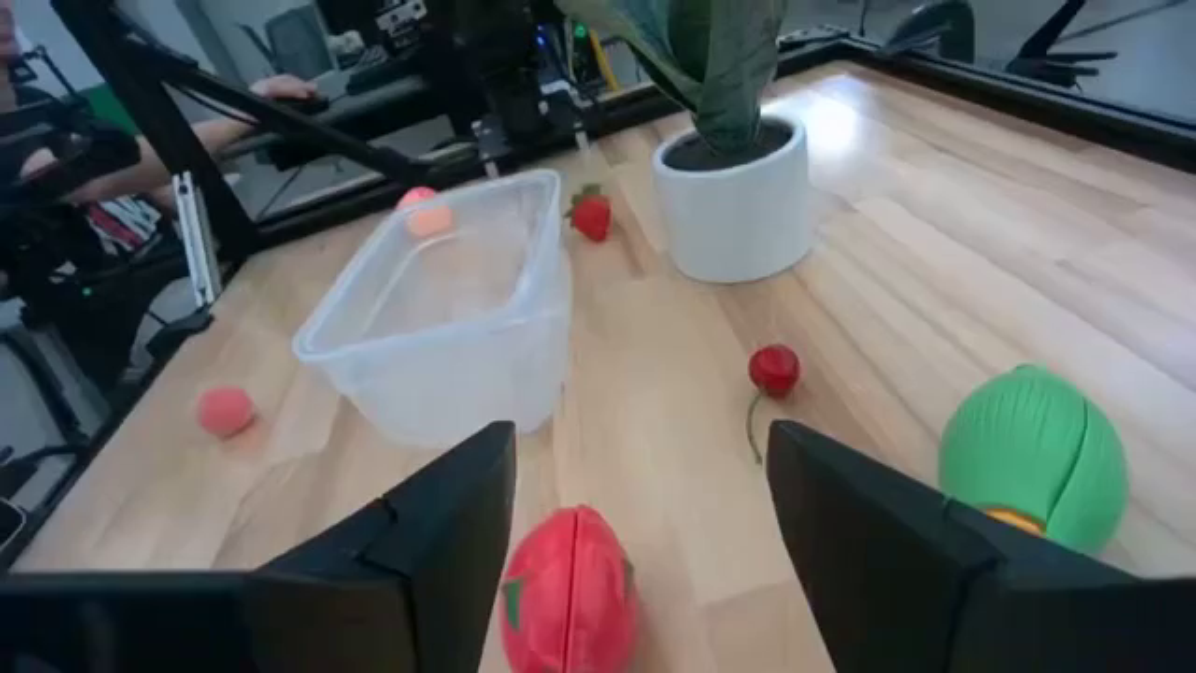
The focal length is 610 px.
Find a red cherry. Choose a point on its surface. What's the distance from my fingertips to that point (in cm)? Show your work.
Where the fingertips would meet: at (655, 445), depth ≈ 10.9 cm
Red cherry: at (774, 367), depth ≈ 28.7 cm
Ahead = object depth - fingertip depth = 28.7 - 10.9 = 17.8 cm
Right of the fingertips ≈ 7.4 cm
Down from the fingertips ≈ -0.6 cm
Distance = sqrt(ahead^2 + right^2 + down^2) = sqrt(17.8^2 + 7.4^2 + (-0.6)^2) = 19.3 cm
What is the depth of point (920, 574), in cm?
6.6
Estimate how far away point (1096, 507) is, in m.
0.180
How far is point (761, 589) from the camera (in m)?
0.220
